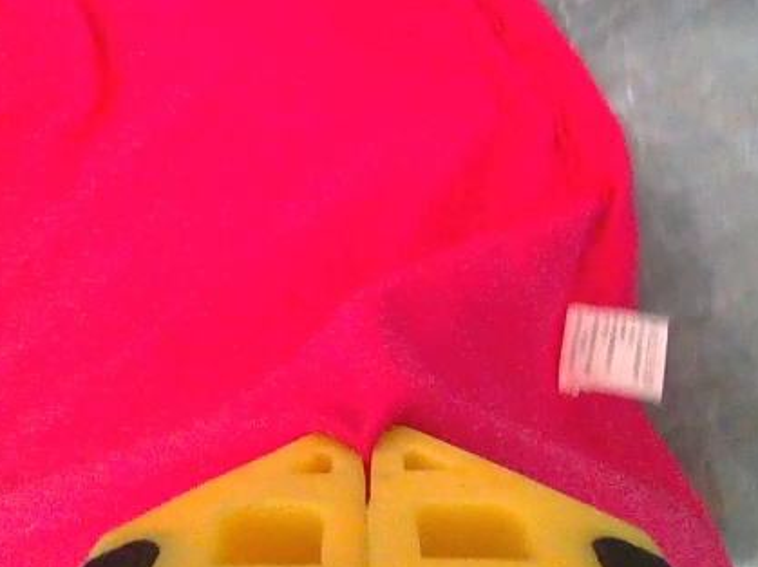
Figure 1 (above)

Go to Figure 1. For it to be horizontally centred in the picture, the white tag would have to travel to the left.
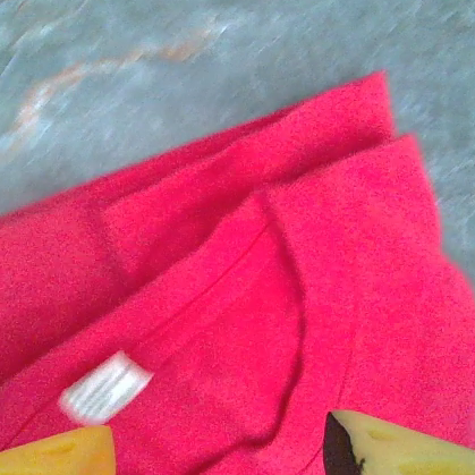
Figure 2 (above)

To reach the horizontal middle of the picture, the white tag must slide right.
